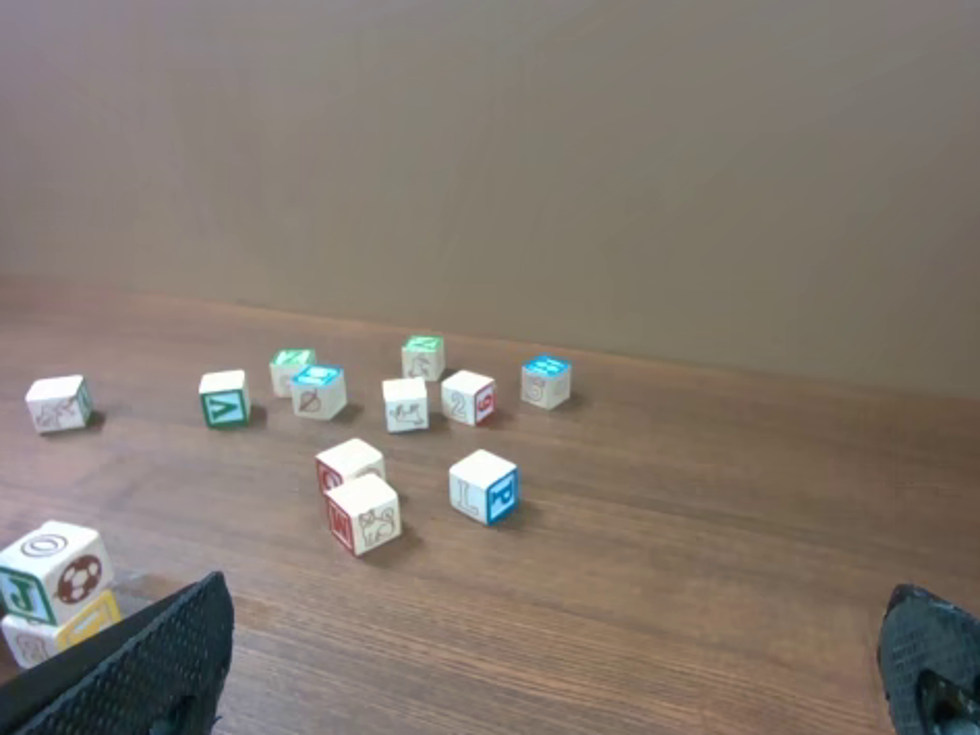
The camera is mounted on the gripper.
Q: Is the pale cube at 50,570 on the left or right of the gripper as seen in the photo?
A: Left
Q: How far does the blue-faced cube at 483,475 sit to either side of the jaws?
A: 4.5 cm to the left
Q: Advance the TCP 8 cm along its approach direction: would it remain short of the pale cube at 50,570? Write 1 for yes and 0 for no.
A: 1
Q: Along the approach vector, what's the offset from the TCP to the blue-faced cube at 483,475?
A: About 26.5 cm
